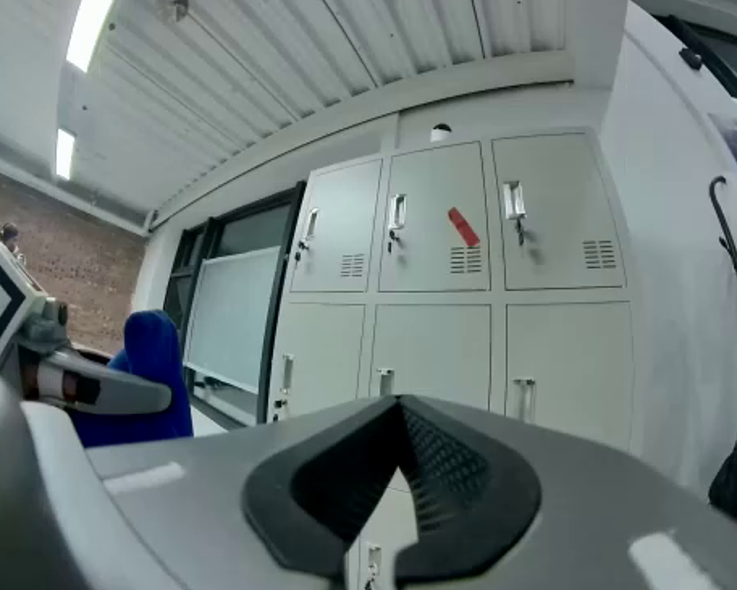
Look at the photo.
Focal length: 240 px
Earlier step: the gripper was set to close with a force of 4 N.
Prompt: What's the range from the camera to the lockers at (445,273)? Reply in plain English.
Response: Its depth is about 0.504 metres.

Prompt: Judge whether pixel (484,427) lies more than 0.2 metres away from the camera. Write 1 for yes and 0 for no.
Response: 0

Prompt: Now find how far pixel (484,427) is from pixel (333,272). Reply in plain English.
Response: I'd say 0.591 metres.

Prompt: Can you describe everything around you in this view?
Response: I'm facing a bank of pale metal lockers with handles, keys and vents, and one door has a red strip on it. To the left are a dark-framed window or door, something blue like a chair back, and a brick wall under a ribbed white ceiling with lights. My own grey and black gripper fills the bottom of the view.

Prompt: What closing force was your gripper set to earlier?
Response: 4 N

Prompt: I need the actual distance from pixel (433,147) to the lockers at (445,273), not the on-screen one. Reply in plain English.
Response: 0.371 metres

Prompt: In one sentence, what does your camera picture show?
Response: It shows a room with pale metal lockers against a white wall, seen from above a grey and black gripper.

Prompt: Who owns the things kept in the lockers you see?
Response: I can't tell that from the photo.

